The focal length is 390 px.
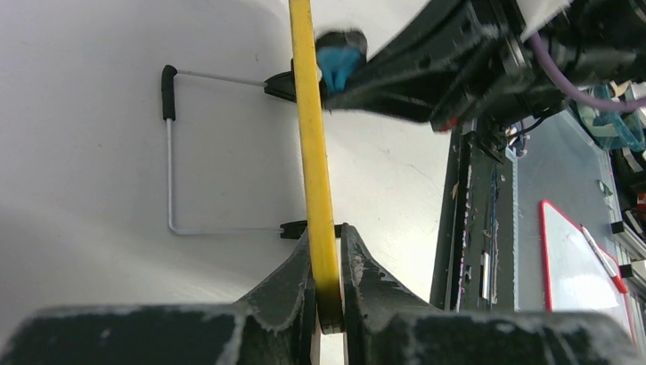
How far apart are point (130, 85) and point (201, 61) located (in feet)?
0.25

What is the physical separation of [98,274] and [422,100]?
254 millimetres

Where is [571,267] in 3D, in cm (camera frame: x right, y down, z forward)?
(45.1, 15.5, 67.5)

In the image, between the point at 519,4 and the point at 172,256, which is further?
the point at 172,256

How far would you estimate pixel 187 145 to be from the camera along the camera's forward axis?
1.105 feet

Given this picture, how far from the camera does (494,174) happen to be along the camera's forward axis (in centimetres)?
62.5

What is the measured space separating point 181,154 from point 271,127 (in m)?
0.10

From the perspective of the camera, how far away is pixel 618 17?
21.0 centimetres

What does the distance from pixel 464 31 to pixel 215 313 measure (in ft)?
0.71

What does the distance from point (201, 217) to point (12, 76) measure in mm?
164

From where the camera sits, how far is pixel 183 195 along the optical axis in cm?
31.9

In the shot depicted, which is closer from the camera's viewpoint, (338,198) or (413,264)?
(338,198)

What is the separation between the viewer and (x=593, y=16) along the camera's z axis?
22.4 cm

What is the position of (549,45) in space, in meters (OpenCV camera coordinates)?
(0.139, -0.084, 0.230)

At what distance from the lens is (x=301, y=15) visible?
0.390ft

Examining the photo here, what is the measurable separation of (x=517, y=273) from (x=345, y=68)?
0.47 meters

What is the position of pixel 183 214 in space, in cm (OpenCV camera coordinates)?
(-11.2, 2.6, 31.4)

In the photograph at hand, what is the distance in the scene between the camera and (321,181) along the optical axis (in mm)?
107

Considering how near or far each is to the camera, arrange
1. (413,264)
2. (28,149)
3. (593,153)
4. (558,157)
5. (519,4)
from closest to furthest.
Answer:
1. (519,4)
2. (28,149)
3. (413,264)
4. (558,157)
5. (593,153)

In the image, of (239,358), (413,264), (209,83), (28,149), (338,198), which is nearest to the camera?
(239,358)

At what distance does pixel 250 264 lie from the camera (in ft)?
1.09

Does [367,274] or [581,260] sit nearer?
[367,274]

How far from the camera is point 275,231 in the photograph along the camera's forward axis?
1.173 ft
